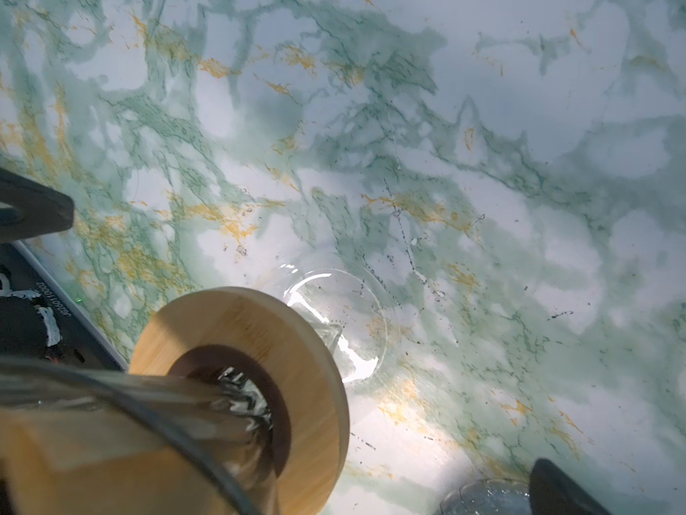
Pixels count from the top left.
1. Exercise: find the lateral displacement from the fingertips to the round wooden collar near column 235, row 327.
left: 1.9 in
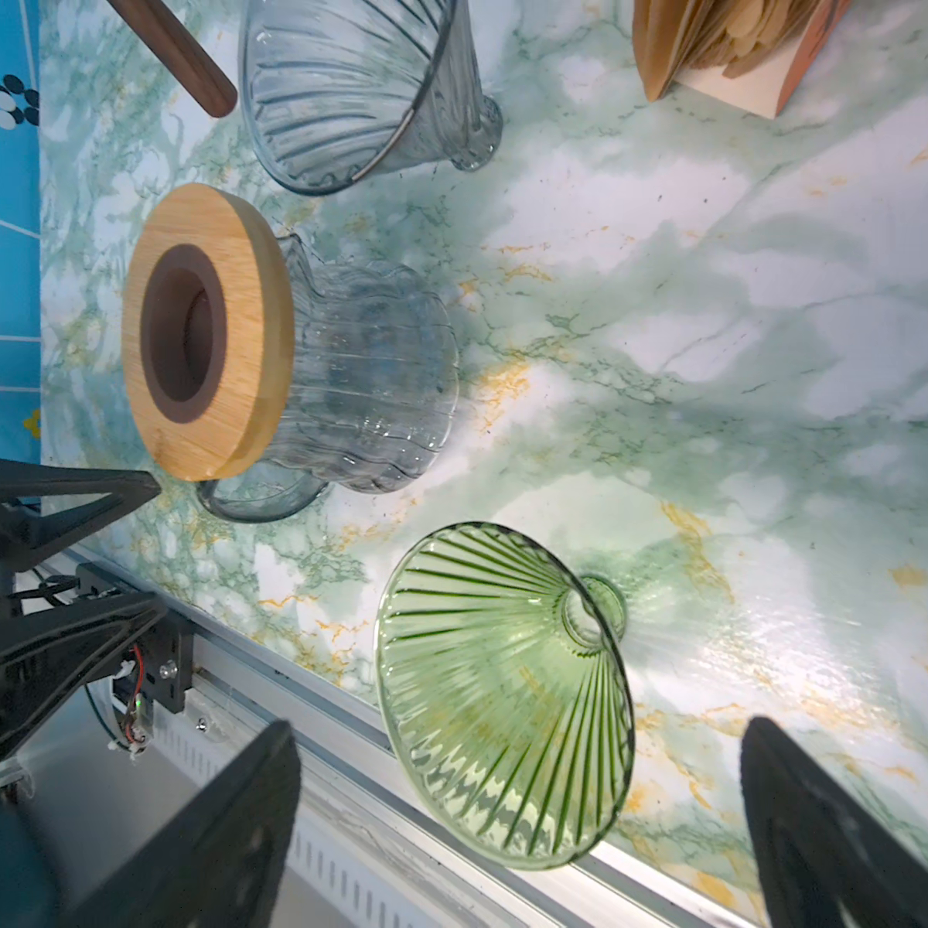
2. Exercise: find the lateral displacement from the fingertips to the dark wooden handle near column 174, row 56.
left: 7.1 in
